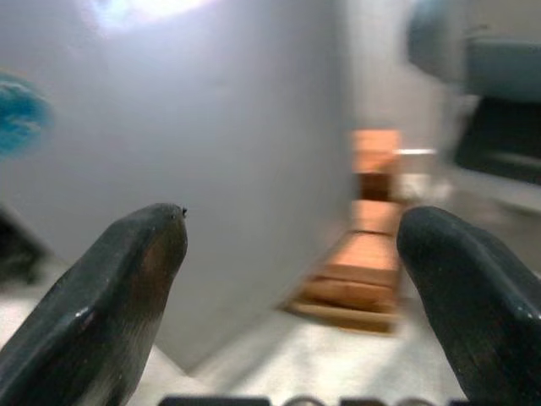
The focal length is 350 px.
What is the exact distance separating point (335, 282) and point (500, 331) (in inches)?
29.84

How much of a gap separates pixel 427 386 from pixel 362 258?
279mm

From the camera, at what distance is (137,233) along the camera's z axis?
2.91 inches

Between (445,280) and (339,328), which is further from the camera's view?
(339,328)

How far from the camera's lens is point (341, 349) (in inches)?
30.72

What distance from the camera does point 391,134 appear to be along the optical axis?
0.954m

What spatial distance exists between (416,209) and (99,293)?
8.4 centimetres

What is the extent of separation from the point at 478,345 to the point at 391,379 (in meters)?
0.748

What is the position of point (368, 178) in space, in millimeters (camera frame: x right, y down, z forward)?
(253, -66, 897)

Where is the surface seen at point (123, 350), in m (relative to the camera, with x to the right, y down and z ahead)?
(-0.029, 0.029, 0.067)

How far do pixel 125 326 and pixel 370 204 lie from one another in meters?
0.822

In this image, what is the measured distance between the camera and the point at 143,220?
0.264ft

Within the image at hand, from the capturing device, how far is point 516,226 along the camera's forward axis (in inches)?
31.31

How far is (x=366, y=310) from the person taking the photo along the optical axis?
80.1cm

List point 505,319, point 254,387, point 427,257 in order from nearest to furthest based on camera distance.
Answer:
point 505,319 → point 427,257 → point 254,387

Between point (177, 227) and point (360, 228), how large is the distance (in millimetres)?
757

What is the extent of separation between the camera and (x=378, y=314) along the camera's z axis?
783 mm

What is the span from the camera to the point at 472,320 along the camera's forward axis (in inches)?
2.76

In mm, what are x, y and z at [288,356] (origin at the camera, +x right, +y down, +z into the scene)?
(38, 352, 791)

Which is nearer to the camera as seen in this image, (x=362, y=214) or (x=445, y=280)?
(x=445, y=280)

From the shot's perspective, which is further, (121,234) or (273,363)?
(273,363)

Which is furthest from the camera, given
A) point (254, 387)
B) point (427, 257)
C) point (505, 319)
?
point (254, 387)

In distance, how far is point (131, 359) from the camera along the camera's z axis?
71 mm
